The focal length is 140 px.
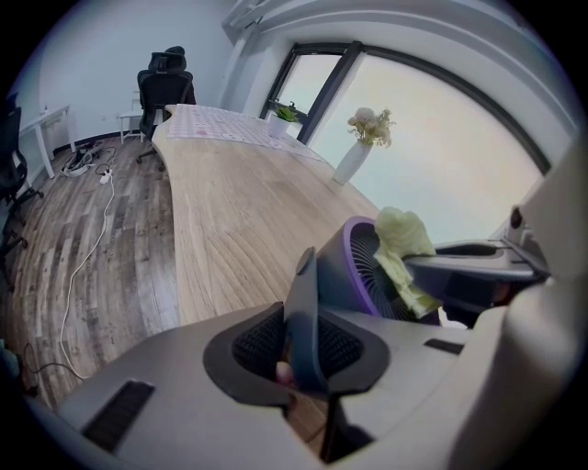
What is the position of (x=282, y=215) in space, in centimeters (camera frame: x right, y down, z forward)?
(-1.8, -3.5, 23.5)

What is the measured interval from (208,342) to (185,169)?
0.281 meters

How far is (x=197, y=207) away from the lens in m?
0.167

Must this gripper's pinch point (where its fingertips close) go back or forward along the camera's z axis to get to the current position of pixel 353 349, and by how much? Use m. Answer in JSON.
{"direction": "back", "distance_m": 0.055}

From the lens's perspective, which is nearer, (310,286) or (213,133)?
(310,286)

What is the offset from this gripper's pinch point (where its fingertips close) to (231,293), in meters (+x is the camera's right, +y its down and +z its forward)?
(-0.067, 0.003, 0.014)

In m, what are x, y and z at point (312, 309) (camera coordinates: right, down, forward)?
(0.015, 0.055, 0.095)

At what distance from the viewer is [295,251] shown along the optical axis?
19.4 cm

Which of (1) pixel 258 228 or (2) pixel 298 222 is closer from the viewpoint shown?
(1) pixel 258 228

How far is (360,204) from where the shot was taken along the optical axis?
48.6 centimetres

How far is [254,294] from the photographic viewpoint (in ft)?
0.435

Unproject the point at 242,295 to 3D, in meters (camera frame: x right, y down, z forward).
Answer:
(-0.050, 0.059, 0.127)

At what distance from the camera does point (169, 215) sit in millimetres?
158

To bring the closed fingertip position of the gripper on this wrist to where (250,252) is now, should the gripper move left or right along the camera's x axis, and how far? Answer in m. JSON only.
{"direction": "left", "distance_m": 0.059}

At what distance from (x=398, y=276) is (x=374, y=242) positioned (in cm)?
6.0

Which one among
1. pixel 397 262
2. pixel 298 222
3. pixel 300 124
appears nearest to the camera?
pixel 397 262

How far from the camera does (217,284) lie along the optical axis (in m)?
0.122

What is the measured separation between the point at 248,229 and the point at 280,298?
0.100 m

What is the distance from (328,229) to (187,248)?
230mm

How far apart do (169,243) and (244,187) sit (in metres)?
0.154

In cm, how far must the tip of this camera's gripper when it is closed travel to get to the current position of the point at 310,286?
1.3

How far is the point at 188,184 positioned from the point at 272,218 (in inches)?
5.84

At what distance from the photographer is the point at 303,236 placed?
22.3 centimetres

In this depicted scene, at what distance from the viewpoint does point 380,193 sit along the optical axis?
877 mm

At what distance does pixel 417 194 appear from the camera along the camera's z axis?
0.699 metres

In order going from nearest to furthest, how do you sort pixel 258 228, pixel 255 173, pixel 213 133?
pixel 258 228 → pixel 255 173 → pixel 213 133

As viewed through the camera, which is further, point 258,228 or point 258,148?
point 258,148
